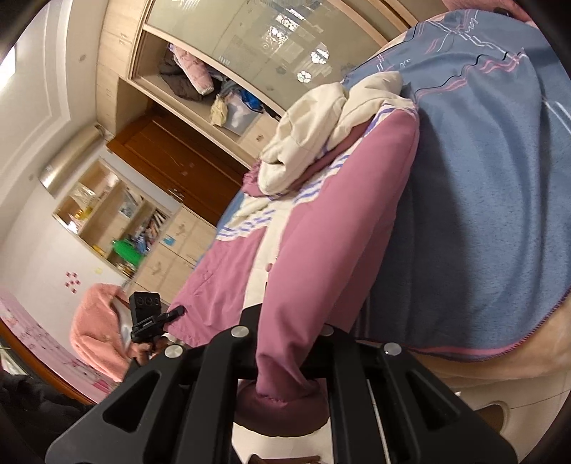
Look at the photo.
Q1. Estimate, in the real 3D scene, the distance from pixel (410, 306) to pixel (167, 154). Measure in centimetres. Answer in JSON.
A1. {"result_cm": 267}

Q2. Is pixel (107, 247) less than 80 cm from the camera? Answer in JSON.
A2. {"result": false}

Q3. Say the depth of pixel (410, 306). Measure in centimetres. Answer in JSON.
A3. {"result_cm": 13}

